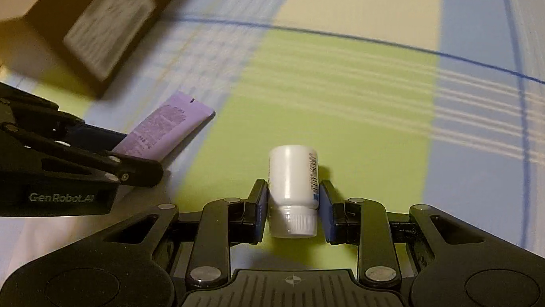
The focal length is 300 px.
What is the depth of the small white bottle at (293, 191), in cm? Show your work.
Real size ≈ 4.3 cm
Endpoints: (293, 144), (293, 238)
Size in pixels = 238 - 144 = 94 px
Depth = focal length · real size / size in pixels = 300 · 4.3 / 94 = 13.7 cm
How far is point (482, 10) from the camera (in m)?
0.235
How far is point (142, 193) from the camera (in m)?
0.186
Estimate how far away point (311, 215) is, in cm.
12.7
